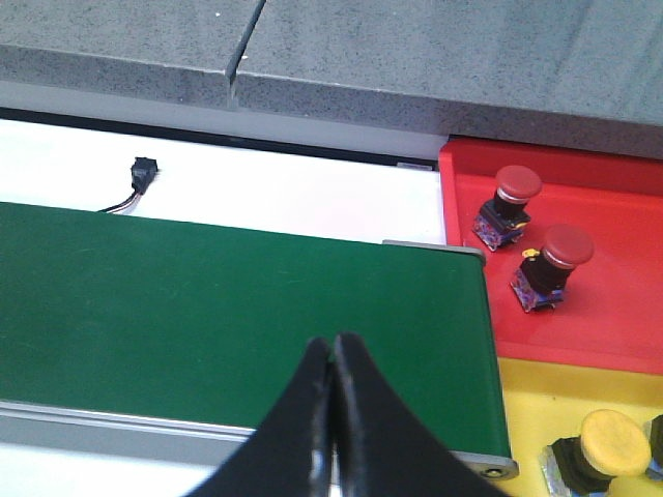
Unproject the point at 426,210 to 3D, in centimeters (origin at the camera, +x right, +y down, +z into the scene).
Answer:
(9.3, -2.7, 51.6)

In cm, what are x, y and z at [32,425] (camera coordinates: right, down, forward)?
(-18.1, 11.2, 30.6)

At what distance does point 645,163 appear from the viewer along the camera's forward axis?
51.3 centimetres

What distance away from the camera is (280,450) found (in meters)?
0.070

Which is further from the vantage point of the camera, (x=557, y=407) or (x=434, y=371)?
(x=557, y=407)

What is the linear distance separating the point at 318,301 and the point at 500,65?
1.107 ft

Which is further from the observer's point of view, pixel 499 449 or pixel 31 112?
pixel 31 112

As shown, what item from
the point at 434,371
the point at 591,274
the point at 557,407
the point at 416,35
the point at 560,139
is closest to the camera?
the point at 434,371

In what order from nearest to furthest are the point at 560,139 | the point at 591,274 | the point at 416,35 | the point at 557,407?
the point at 557,407 < the point at 591,274 < the point at 560,139 < the point at 416,35

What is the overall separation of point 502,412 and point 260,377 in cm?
14.8

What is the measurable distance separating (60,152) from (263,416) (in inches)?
15.38

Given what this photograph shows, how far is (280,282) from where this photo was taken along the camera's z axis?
0.358 m

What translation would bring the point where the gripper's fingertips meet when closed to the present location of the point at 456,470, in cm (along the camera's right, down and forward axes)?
(1.5, -0.2, -5.3)

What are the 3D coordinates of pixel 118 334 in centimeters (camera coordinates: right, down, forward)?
(-13.7, 6.2, 32.3)

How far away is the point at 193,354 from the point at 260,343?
0.137 feet

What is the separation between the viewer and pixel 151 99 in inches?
20.31

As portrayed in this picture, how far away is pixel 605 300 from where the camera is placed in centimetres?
44.5

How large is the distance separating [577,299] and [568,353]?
0.272 ft

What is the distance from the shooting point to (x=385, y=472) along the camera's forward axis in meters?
0.064

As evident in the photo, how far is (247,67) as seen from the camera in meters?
0.490

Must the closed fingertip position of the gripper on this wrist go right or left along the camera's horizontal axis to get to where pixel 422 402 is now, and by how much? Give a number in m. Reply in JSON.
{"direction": "right", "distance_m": 0.052}

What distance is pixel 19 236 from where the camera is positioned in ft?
1.205

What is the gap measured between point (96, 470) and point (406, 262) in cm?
25.0

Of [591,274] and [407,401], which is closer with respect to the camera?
[407,401]

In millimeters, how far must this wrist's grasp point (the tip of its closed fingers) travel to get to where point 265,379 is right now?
205

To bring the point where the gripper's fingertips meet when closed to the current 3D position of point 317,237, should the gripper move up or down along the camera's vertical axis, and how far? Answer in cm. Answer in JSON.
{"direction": "up", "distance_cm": 3.2}

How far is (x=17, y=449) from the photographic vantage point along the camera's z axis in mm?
334
